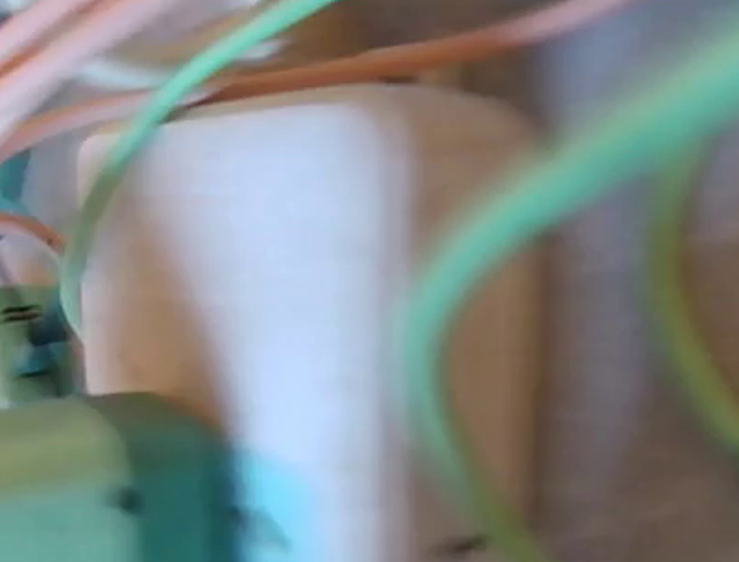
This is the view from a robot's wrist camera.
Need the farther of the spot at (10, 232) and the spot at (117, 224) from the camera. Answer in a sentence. Between the spot at (10, 232) and the spot at (117, 224), the greater distance from the camera belongs to the spot at (10, 232).
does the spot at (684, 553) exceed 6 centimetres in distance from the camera Yep.
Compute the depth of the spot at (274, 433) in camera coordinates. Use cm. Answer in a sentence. The distance between the lens and the spot at (274, 433) is 9.4 centimetres.
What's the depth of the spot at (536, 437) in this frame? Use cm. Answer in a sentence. The estimated depth of the spot at (536, 437) from the camera is 10.3 centimetres.
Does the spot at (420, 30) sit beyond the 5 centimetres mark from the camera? Yep.
